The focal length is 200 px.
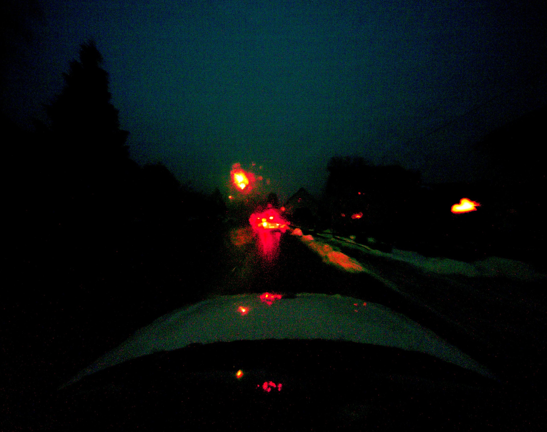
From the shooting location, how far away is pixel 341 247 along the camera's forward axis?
997 centimetres

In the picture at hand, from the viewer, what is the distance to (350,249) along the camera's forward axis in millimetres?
8998

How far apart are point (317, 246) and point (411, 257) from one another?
356 cm

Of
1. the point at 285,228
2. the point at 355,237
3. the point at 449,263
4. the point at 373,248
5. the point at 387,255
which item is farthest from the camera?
the point at 285,228

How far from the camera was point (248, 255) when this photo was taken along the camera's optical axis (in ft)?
25.8

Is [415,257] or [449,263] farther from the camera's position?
[415,257]

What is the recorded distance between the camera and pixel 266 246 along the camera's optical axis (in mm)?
10164

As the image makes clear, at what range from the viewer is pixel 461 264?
534 cm

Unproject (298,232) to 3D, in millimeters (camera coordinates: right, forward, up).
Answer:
(1799, 16976, -1436)

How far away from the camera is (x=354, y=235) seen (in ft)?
38.0

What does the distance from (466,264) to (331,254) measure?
3.45 meters

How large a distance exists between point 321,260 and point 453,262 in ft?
11.9

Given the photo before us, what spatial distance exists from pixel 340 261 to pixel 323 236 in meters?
8.87

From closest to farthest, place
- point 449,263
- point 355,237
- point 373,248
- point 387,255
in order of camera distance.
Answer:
point 449,263 → point 387,255 → point 373,248 → point 355,237

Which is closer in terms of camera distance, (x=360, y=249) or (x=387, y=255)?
(x=387, y=255)

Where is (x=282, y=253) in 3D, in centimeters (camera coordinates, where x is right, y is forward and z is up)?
(19, 832, -155)

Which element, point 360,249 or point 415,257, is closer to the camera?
point 415,257

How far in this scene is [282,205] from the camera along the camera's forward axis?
39.8 m

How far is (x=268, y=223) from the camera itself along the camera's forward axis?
20128mm

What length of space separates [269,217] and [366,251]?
12.9 metres

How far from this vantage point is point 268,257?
7.81 meters

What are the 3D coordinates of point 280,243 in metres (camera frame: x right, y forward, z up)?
(0.21, 11.44, -1.58)

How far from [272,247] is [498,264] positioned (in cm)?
758
